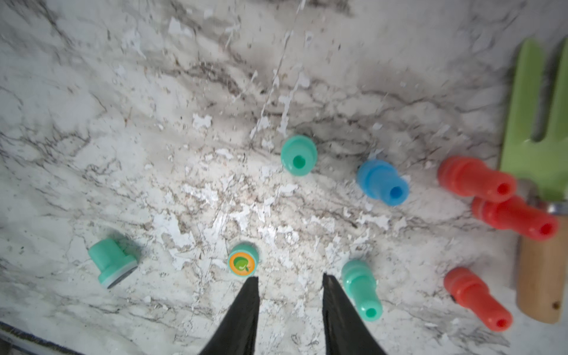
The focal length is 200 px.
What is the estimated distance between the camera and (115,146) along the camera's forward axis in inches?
6.28

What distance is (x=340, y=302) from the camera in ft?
0.250

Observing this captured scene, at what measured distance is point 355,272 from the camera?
0.532ft

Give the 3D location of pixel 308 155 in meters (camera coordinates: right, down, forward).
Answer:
(0.014, -0.011, 0.117)

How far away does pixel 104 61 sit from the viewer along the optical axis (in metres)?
0.145

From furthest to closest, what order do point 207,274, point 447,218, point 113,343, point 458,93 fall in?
point 113,343 > point 207,274 > point 447,218 > point 458,93

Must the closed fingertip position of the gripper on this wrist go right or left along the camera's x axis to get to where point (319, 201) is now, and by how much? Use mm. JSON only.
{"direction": "right", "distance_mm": 28}

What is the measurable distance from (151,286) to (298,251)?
0.146 metres

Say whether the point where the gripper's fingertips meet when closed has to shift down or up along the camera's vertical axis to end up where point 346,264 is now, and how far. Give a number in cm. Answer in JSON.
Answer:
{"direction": "down", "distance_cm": 2.1}

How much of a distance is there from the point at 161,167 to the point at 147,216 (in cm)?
4.5

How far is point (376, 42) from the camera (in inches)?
5.32

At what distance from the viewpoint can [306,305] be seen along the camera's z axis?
187 mm

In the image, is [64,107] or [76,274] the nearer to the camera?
[64,107]

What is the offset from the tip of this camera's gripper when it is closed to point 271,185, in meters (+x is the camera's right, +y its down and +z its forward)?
(-0.012, -0.043, 0.067)

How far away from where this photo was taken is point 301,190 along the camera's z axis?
162 mm

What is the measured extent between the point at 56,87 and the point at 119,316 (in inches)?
7.96

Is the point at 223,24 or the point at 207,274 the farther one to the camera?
the point at 207,274

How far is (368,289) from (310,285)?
2.09 inches

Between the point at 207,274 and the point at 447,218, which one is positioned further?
the point at 207,274

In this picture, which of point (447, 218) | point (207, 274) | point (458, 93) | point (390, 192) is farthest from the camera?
point (207, 274)

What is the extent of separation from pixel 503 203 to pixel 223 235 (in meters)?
0.210

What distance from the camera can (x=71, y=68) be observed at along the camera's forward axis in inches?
5.78

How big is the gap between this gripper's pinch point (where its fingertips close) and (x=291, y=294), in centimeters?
10.4

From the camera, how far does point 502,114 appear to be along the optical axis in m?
0.143

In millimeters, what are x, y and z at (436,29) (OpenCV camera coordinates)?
(101, -91, 132)

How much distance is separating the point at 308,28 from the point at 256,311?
0.527ft

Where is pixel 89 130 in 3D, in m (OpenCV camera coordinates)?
(-0.155, -0.034, 0.157)
